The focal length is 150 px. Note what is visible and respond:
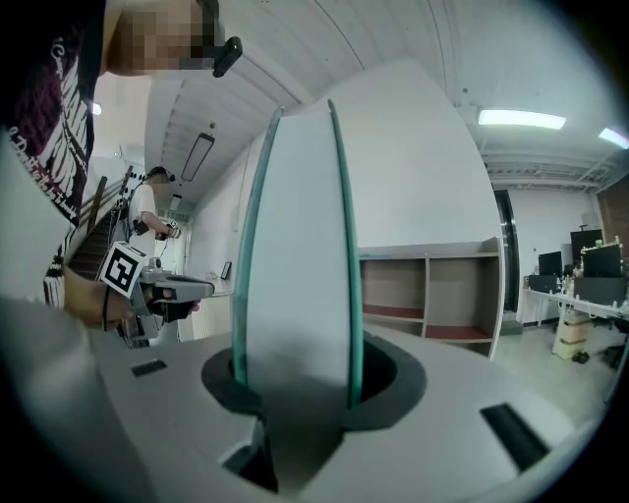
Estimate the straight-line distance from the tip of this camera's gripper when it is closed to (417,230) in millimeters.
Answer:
641

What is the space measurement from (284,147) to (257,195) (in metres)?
0.04

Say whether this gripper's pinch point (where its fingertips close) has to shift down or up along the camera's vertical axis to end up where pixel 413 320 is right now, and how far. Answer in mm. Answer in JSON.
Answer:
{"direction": "down", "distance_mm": 190}

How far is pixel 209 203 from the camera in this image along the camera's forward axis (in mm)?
2337

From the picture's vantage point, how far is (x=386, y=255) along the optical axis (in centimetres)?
51.3

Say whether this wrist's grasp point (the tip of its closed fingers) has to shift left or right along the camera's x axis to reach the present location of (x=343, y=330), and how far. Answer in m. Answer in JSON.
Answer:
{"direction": "right", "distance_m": 0.020}

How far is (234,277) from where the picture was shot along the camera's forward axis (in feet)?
4.67

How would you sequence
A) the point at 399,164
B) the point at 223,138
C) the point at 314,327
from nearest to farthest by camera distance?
the point at 314,327 → the point at 399,164 → the point at 223,138

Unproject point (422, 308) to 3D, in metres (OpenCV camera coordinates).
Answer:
(0.433, 0.239, 0.499)

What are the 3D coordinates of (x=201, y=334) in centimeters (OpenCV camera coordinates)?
(-79.5, 59.8, 81.4)

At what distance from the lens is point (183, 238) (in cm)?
357.6

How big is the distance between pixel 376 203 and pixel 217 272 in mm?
1966

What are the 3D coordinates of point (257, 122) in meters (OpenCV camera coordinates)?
(-0.678, -1.529, 1.387)

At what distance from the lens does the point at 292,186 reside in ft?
0.26

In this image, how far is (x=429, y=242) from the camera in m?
0.52

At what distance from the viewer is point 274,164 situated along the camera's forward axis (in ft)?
0.27

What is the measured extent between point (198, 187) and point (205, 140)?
187.6 cm

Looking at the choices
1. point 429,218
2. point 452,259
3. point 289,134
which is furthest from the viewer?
point 429,218

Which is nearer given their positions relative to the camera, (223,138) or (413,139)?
(413,139)

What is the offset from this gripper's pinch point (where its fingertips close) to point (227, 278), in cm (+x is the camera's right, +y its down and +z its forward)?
(-96.5, 26.7, 139.7)

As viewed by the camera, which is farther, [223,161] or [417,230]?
[223,161]

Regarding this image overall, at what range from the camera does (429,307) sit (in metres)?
0.49

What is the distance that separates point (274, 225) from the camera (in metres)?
0.07

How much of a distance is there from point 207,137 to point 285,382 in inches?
80.86

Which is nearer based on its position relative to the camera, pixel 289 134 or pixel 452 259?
pixel 289 134

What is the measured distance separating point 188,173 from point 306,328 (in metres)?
2.71

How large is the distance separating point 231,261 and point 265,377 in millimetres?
1696
